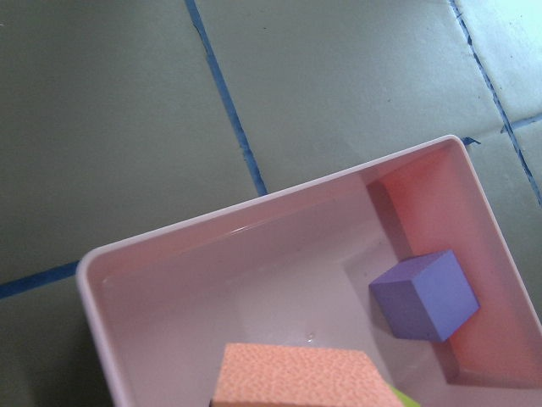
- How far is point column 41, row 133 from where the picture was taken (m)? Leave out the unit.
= 0.320
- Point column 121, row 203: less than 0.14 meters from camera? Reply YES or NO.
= NO
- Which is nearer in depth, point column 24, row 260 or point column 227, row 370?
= point column 227, row 370
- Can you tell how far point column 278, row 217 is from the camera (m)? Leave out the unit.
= 0.378
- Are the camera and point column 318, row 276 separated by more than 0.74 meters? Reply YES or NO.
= NO
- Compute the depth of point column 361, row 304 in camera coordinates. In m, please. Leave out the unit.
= 0.392
